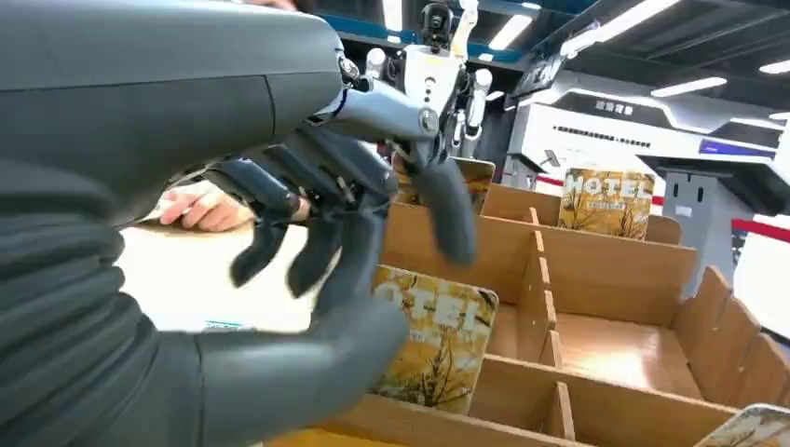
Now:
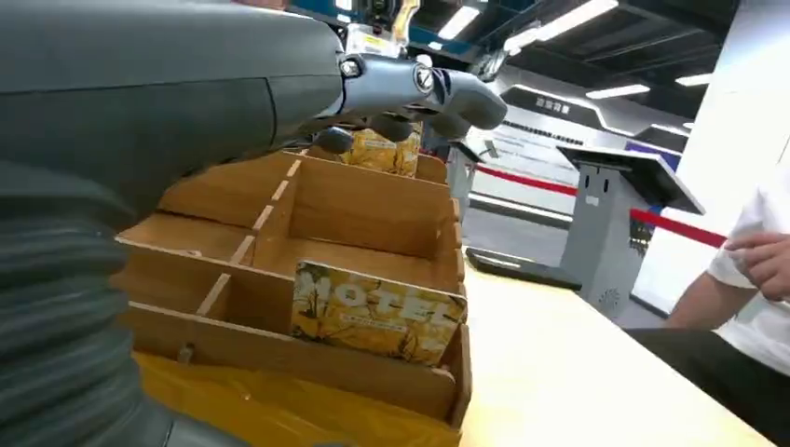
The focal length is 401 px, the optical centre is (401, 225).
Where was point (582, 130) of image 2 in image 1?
[649, 131]
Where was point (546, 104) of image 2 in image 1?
[606, 107]
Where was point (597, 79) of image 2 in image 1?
[664, 76]
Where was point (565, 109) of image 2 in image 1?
[628, 110]
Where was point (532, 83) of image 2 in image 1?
[590, 86]
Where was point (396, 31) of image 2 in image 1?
[454, 48]
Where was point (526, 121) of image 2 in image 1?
[586, 126]
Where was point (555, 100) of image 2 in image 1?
[617, 101]
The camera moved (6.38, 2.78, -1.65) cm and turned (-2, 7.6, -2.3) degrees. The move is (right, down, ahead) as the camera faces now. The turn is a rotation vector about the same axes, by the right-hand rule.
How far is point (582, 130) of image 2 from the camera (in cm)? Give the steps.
Match in image 1: (649, 131)
Lens distortion: small
Without the rotation = (649, 131) rotated by (2, -7.6, 2.3) degrees = (586, 132)
Parallax in x = 586 − 582 = 4 px, too small to triangulate
Depth ≈ 582.0 cm
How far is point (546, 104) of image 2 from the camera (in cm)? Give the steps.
Match in image 1: (606, 107)
Lens distortion: small
Without the rotation = (606, 107) rotated by (2, -7.6, 2.3) degrees = (549, 106)
Parallax in x = 549 − 546 = 3 px, too small to triangulate
Depth ≈ 580.6 cm
